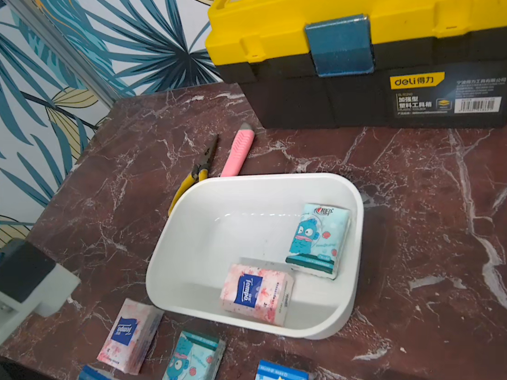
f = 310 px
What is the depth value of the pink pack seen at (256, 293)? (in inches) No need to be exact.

~13 inches

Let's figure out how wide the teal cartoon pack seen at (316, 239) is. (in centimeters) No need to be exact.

~6 centimeters

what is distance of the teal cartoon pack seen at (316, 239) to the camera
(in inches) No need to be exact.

~13 inches

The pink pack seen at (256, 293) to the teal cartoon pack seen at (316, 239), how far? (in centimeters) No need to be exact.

~9 centimeters

